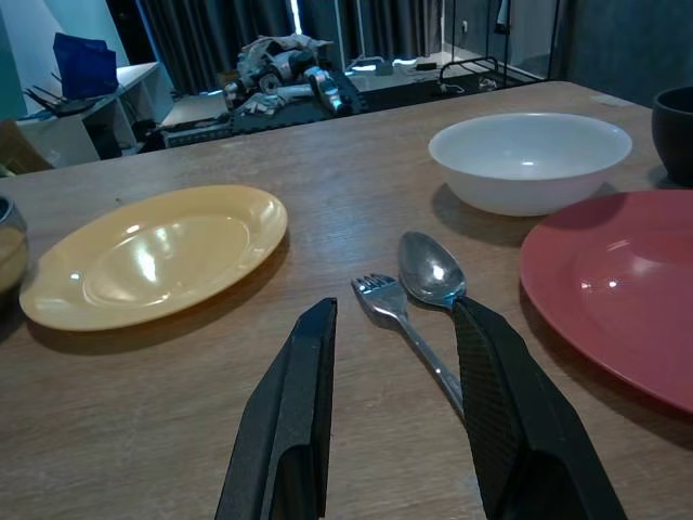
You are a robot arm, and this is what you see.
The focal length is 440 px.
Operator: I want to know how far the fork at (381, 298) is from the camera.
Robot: 0.265m.
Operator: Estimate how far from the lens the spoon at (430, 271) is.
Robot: 0.276m.
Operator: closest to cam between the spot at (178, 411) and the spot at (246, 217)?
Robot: The spot at (178, 411).
